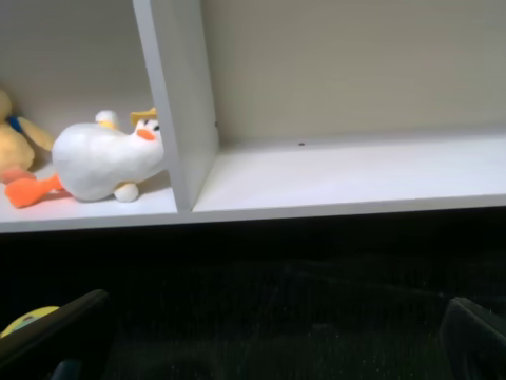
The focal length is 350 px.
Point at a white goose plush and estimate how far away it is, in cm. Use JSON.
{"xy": [105, 159], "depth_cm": 31.7}
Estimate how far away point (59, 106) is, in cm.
44.3
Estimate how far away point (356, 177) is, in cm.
36.0
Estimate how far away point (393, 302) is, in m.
0.319
